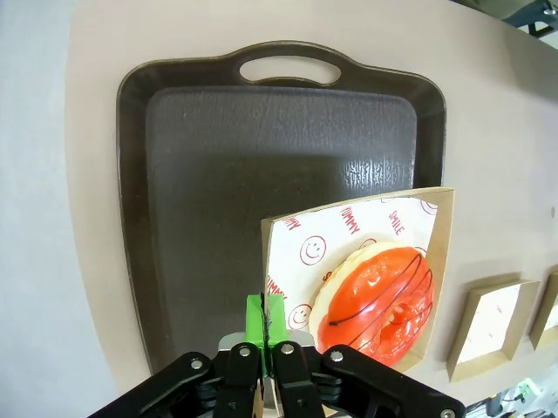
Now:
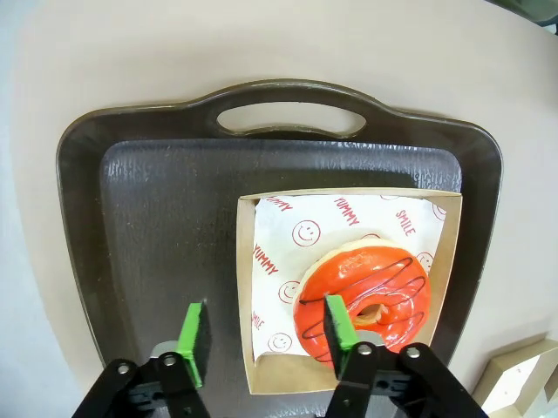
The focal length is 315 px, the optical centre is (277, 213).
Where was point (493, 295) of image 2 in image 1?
[460, 222]
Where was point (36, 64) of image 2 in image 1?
[94, 33]
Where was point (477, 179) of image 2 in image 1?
[428, 117]
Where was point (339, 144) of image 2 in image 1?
[323, 90]
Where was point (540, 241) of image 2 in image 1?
[496, 178]
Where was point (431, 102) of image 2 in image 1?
[389, 63]
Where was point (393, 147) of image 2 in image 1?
[362, 94]
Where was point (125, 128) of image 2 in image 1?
[171, 76]
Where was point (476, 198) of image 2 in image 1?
[429, 131]
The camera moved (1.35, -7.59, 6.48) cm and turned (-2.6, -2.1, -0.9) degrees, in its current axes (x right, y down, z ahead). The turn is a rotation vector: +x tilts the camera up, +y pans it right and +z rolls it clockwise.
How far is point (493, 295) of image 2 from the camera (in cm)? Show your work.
In image 1: (460, 222)
Lens distortion: too large to triangulate
Depth ~ 23.6 cm
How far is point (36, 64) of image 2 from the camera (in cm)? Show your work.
In image 1: (94, 33)
Lens distortion: too large to triangulate
Depth ~ 16.3 cm
